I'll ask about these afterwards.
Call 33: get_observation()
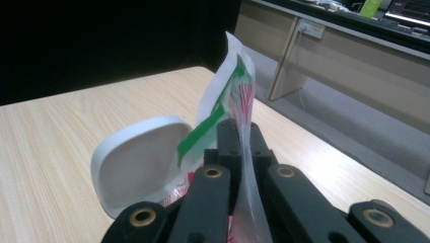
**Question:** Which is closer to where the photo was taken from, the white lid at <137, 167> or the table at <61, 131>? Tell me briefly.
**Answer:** That's the white lid.

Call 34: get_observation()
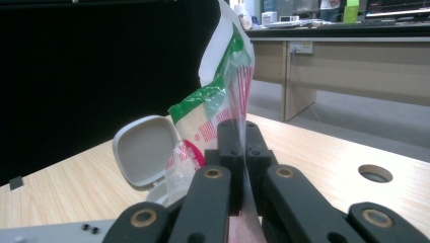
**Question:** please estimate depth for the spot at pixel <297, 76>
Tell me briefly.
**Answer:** The depth is 1.693 metres.

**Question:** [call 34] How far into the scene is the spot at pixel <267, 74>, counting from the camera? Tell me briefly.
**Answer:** 1.857 metres.

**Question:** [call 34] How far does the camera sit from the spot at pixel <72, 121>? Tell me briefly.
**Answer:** It's 0.802 metres away.

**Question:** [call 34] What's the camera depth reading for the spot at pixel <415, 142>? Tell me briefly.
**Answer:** Looks like 1.507 metres.

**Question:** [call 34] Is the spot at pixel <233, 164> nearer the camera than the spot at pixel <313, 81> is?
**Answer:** Yes.

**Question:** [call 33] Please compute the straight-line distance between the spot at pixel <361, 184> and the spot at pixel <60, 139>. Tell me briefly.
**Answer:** It's about 0.513 metres.

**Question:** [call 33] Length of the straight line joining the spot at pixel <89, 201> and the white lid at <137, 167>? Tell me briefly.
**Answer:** Estimated: 0.181 metres.

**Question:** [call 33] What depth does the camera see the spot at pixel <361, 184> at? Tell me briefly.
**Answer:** Maybe 0.384 metres.

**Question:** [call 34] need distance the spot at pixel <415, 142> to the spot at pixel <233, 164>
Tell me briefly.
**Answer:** Around 1.985 metres, point to point.

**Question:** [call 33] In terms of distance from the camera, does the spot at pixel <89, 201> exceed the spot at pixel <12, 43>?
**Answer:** No.

